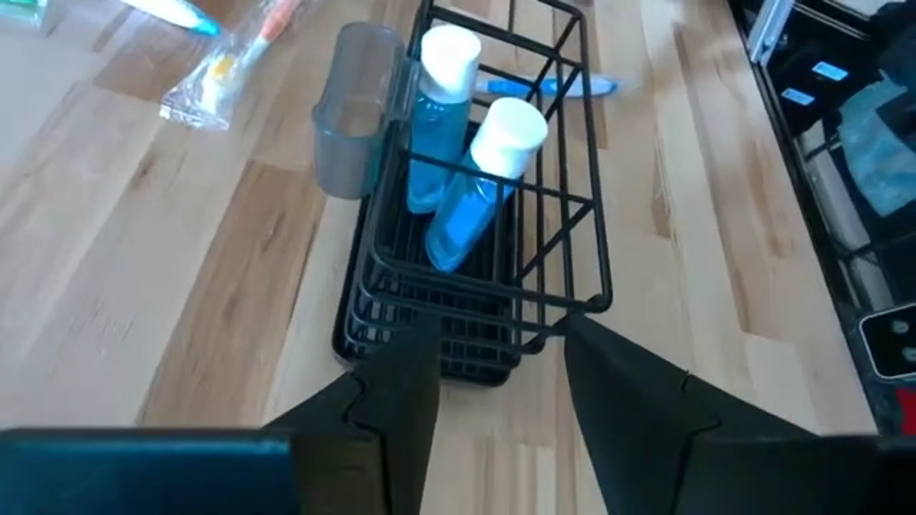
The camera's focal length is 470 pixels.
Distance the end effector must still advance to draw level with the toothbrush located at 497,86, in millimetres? 246
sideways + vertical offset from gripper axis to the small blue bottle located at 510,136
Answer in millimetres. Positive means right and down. [6, -41]
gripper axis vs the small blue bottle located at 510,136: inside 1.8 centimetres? No.
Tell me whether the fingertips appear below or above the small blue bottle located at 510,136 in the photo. Below.
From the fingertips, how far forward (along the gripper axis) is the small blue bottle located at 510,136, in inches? 2.7
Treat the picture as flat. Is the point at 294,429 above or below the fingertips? Below.
